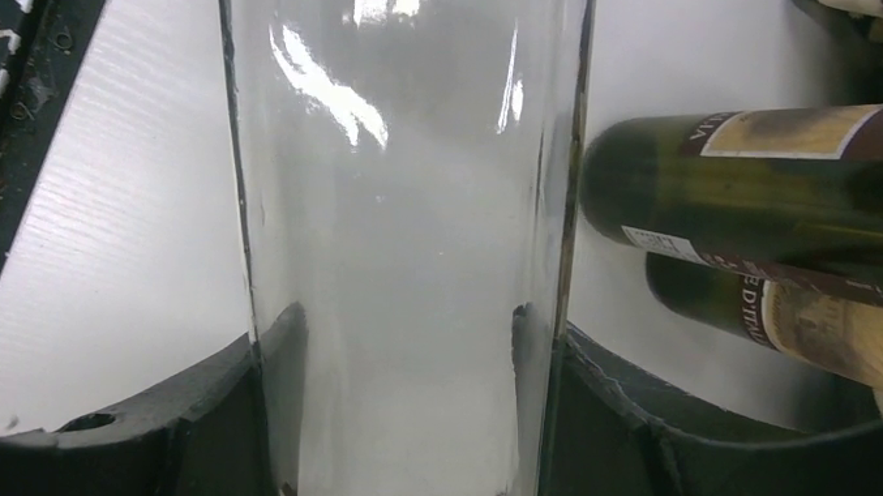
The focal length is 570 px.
The separation between the fingertips and the bottle near 817,197 measures 0.155m.
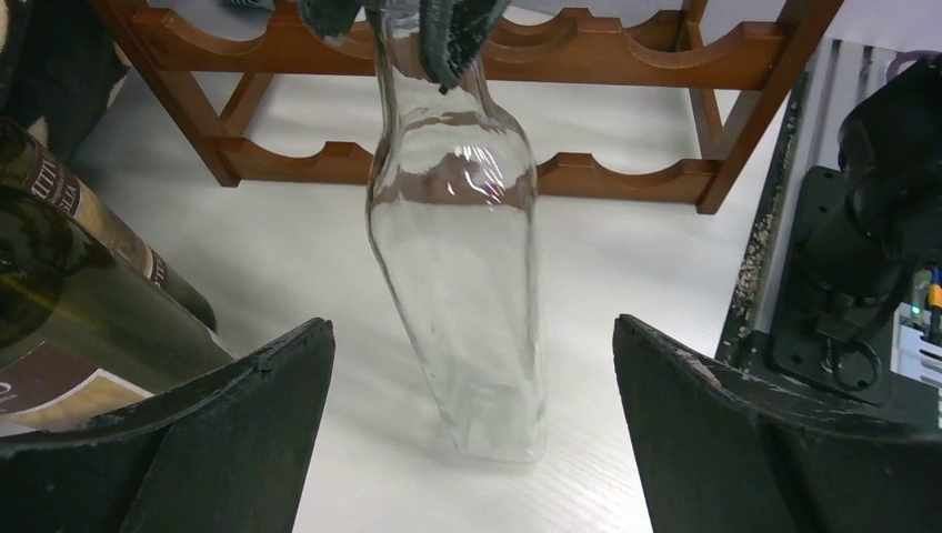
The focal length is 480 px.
The separation between the fingertips and the bottle near 33,172 measures 0.217m.
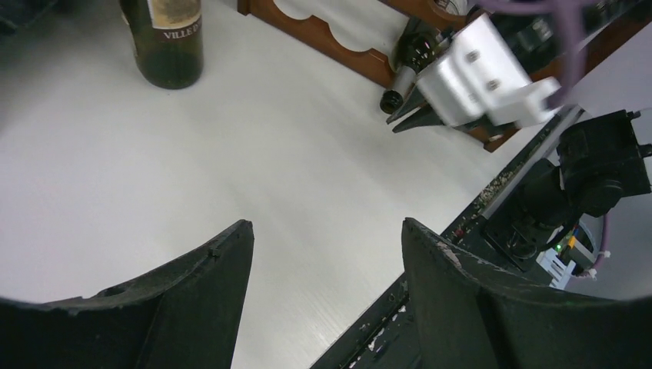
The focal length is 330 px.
The separation between the fingertips and the bottle near 164,21 measures 0.281m.
